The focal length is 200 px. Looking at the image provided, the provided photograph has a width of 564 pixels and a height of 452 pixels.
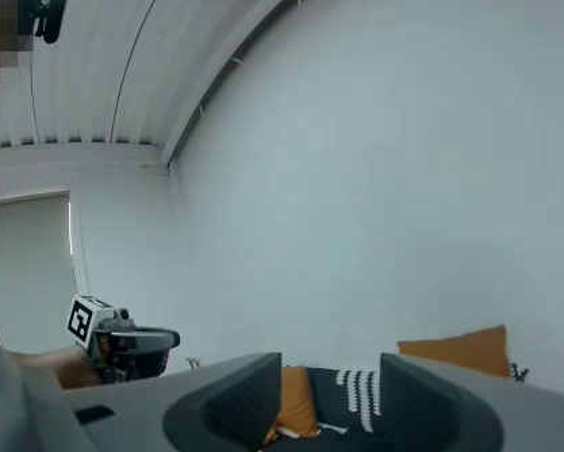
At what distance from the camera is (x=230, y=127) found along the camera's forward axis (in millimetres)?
1419

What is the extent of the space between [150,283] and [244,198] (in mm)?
1144

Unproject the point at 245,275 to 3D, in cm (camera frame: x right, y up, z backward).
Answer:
(-23.8, -30.8, -129.3)

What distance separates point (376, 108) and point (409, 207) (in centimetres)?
41.0

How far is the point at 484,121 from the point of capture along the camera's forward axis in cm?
41.9

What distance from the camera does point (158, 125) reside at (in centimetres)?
184.3

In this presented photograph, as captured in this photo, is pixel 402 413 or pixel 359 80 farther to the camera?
pixel 359 80

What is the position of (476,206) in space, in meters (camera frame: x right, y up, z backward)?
(0.584, 0.083, -0.452)

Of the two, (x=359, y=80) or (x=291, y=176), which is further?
(x=291, y=176)

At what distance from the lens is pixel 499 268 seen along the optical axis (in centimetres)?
39.0

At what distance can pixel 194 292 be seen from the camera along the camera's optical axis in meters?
1.801

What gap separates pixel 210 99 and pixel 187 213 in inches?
40.44

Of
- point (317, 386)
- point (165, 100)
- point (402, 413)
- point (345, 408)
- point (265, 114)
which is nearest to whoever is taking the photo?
point (402, 413)

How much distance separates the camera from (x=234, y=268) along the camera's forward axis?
1385 millimetres

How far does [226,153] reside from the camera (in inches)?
56.66

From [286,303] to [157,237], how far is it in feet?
4.687

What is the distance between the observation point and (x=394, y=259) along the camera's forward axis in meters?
0.650

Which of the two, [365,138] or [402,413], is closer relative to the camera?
[402,413]

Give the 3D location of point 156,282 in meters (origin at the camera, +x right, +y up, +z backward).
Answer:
(-1.095, -0.443, -1.654)

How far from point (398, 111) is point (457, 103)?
0.213 meters

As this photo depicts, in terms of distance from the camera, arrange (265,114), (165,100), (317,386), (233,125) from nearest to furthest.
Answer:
(317,386), (265,114), (233,125), (165,100)

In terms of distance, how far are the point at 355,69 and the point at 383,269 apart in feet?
2.815

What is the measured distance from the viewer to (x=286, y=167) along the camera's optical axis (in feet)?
3.383
